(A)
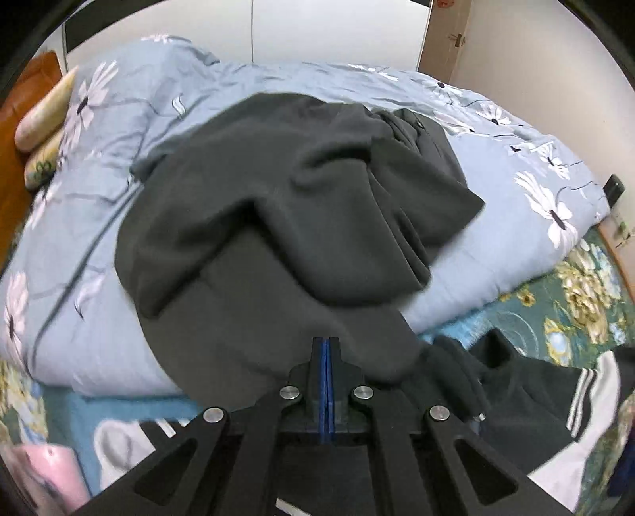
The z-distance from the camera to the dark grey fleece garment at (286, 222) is 158 millimeters.
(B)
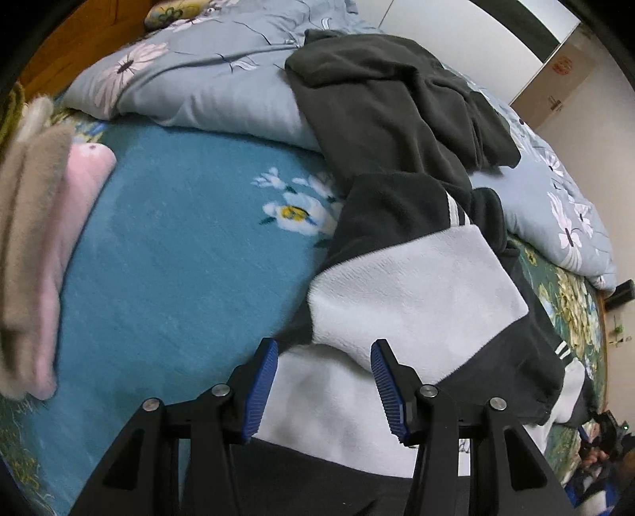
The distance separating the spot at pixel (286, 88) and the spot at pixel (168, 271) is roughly 294 millimeters.
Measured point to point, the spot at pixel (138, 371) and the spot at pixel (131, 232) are 146 millimeters apart.
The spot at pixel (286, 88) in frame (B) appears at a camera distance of 273 millimeters.
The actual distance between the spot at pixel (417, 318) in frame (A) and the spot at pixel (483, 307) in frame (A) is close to 116 millimeters.
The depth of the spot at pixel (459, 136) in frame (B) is 281 millimeters.
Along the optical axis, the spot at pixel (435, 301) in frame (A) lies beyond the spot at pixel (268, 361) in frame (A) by 67 millimeters.
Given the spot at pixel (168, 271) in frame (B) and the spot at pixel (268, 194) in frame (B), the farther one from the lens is the spot at pixel (268, 194) in frame (B).
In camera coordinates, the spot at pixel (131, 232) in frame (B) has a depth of 204 millimeters.
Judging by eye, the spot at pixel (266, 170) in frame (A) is 166 millimeters from the camera.
